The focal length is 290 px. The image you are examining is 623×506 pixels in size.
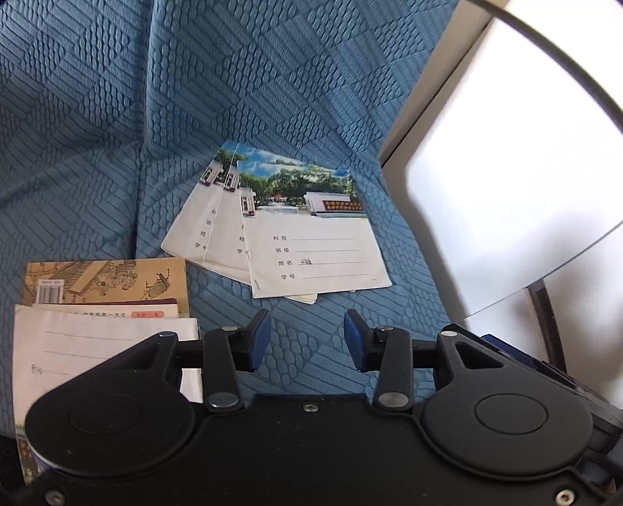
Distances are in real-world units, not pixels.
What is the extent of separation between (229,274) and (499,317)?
0.369 meters

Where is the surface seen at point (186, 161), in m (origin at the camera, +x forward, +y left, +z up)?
(0.346, 0.159, 0.110)

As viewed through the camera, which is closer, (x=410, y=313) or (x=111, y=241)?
(x=111, y=241)

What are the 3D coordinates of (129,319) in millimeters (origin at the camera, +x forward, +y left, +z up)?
(198, 144, -59)

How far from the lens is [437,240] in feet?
1.559

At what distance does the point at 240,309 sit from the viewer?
0.273 metres

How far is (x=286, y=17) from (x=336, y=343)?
0.354 metres

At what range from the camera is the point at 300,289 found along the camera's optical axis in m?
0.306

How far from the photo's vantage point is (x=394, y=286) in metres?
0.355

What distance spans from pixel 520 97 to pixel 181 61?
0.439m

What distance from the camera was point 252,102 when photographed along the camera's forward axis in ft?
1.091

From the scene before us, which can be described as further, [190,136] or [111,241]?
[190,136]

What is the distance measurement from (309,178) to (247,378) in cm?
27.4

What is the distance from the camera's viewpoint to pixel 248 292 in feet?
0.935

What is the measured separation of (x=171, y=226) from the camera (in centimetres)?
29.8

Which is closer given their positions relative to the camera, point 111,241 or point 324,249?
point 111,241

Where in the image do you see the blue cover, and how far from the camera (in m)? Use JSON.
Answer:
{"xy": [117, 116], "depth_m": 0.284}

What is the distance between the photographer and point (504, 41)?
28.5 cm

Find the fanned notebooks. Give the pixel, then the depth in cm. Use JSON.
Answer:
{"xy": [308, 241], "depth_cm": 34.3}
